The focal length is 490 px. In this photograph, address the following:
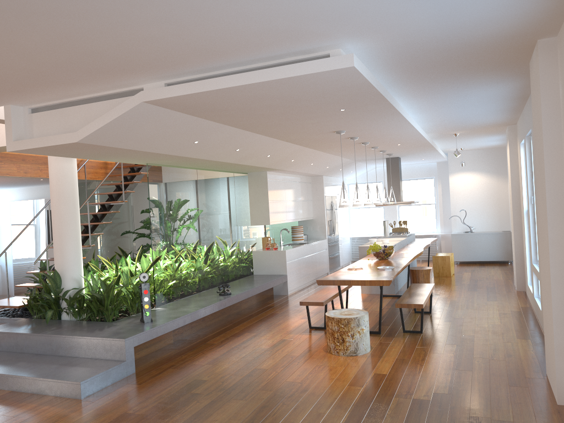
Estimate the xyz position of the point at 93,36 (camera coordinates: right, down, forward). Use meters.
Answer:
(-1.17, -1.09, 3.02)

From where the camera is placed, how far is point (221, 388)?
4368mm

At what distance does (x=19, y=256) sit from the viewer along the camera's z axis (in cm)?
1056

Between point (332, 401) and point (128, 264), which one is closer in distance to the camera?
point (332, 401)

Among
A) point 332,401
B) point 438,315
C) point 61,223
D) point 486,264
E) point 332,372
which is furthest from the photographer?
point 486,264

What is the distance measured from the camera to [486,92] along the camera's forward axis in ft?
17.4

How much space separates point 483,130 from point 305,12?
21.1ft

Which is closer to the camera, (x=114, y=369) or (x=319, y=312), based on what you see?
(x=114, y=369)

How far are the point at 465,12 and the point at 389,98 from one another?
1677 millimetres

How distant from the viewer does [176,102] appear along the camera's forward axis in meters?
4.14

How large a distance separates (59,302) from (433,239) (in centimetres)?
756

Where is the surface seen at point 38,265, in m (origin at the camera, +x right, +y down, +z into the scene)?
(-5.15, 1.14, 10.34)

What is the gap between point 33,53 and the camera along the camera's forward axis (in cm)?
328

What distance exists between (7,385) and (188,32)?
3.76m

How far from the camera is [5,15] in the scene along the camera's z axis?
2648 millimetres

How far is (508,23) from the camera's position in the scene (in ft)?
10.6

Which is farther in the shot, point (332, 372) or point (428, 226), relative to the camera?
point (428, 226)

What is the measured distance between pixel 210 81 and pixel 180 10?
42.9 inches

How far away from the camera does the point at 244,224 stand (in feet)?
29.2

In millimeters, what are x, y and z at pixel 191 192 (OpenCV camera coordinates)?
(-1351, -285, 7328)

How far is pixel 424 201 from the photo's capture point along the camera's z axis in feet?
42.5

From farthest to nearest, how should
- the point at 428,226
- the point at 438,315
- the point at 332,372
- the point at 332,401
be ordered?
the point at 428,226 > the point at 438,315 > the point at 332,372 > the point at 332,401

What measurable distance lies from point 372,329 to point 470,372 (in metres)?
1.79
